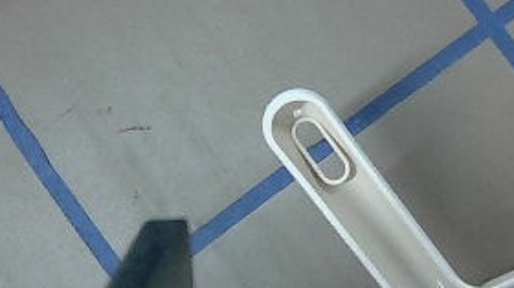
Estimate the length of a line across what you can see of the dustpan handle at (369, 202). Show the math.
Real size ≈ 3.6 cm
Opposite edges: (335, 228), (389, 187)
Size in pixels = √((389 - 335)² + (228 - 187)²) = 68 px
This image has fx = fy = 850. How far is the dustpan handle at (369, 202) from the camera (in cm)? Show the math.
Depth = focal length × real size / size in pixels = 850 × 3.6 / 68 = 45.0 cm
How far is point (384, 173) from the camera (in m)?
0.453
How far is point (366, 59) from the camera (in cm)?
46.2
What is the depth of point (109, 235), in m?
0.448
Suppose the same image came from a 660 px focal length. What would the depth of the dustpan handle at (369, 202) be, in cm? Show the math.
Depth = focal length × real size / size in pixels = 660 × 3.6 / 68 = 34.9 cm
